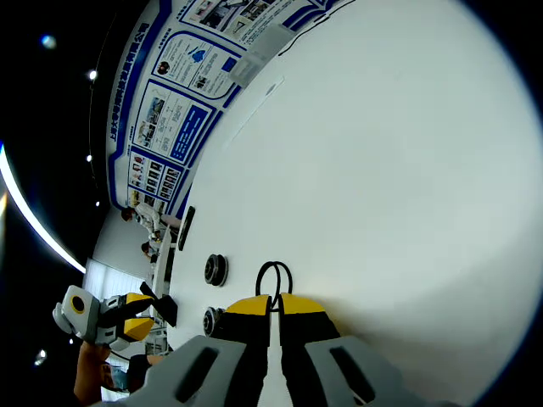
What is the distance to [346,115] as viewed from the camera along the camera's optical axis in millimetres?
140

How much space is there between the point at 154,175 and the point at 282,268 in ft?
11.00

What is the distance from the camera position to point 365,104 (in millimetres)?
124

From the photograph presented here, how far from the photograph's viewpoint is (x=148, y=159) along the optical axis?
2.35m

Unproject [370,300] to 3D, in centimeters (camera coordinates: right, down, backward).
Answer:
(5.1, 4.9, -7.7)

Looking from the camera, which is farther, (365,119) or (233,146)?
(233,146)

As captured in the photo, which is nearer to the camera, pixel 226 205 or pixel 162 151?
pixel 226 205

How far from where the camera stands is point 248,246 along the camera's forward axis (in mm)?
198

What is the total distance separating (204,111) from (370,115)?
240.1 cm

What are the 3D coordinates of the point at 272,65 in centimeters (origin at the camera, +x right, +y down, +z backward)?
(-0.9, -59.2, -56.3)

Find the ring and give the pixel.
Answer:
[273,275]

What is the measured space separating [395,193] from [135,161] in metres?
3.41

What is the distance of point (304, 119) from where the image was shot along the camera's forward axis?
0.20 m

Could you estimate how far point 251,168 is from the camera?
27.4 cm

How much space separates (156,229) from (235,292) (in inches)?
87.00

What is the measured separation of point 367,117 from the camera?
0.12 meters

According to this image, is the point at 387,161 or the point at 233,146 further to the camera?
the point at 233,146

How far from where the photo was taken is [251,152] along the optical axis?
0.30 meters
